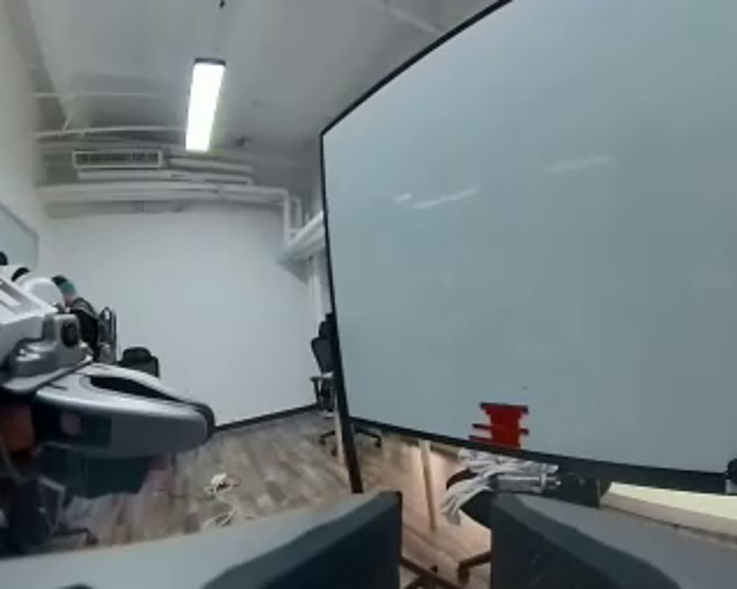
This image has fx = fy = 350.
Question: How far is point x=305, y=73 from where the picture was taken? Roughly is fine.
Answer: Roughly 2.86 m

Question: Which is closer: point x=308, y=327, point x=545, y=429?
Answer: Point x=545, y=429

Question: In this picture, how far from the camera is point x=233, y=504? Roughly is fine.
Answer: Roughly 2.50 m

